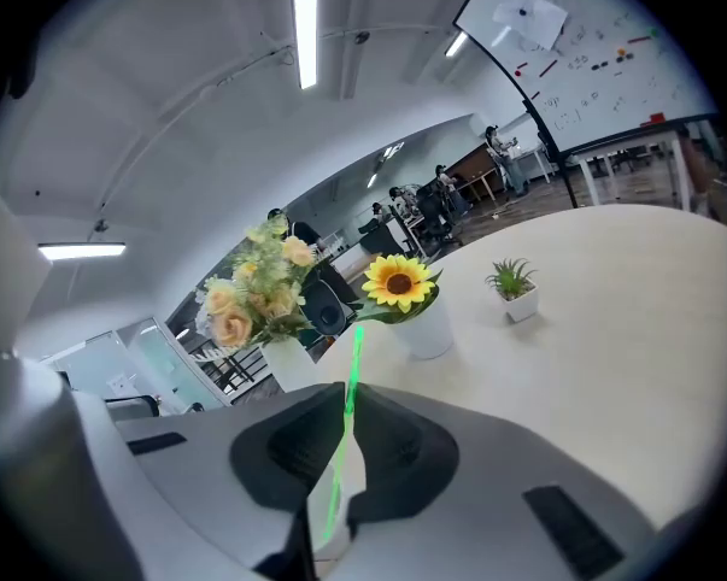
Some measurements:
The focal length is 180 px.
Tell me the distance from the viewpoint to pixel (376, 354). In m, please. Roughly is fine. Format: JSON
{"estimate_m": 0.39}
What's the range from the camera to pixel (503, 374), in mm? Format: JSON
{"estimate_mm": 183}
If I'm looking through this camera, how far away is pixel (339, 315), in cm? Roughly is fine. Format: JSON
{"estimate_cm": 129}
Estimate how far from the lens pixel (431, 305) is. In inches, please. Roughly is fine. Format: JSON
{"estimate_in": 9}
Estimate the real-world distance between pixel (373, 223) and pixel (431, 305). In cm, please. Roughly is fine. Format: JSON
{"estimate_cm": 256}
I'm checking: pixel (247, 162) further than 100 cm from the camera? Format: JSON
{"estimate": true}
